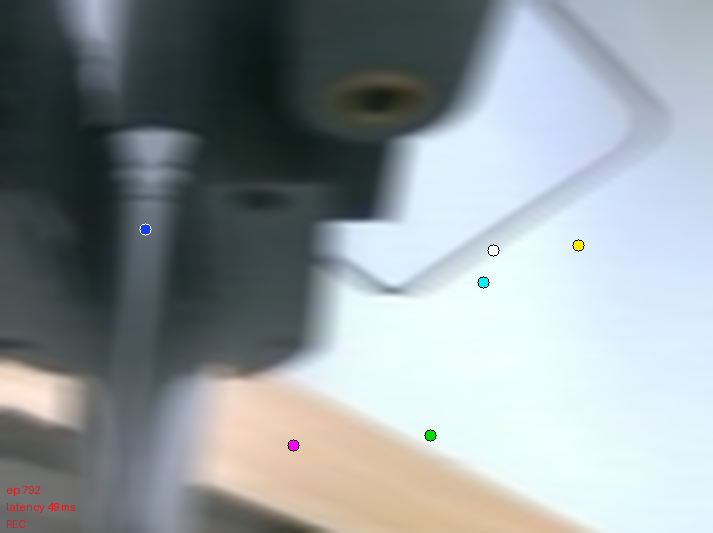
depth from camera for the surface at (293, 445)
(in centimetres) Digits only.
48.0
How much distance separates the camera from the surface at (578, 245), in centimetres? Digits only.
37.1
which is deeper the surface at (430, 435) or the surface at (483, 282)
surface at (430, 435)
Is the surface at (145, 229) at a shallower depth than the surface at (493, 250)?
yes
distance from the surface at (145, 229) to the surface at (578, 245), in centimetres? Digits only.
29.5
